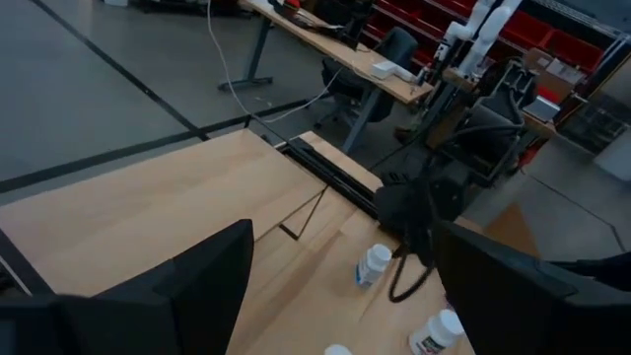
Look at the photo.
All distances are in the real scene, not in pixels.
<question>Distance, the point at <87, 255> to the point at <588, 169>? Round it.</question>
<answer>6.8 m.</answer>
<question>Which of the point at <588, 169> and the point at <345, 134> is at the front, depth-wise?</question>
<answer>The point at <345, 134>.</answer>
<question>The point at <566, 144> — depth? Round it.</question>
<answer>5.5 m.</answer>
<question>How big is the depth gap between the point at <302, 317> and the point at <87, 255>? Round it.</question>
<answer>0.2 m.</answer>
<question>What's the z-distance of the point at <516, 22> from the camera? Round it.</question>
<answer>3.8 m.</answer>
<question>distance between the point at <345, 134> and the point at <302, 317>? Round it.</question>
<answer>2.7 m.</answer>
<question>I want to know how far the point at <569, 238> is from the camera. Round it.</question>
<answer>3.2 m.</answer>
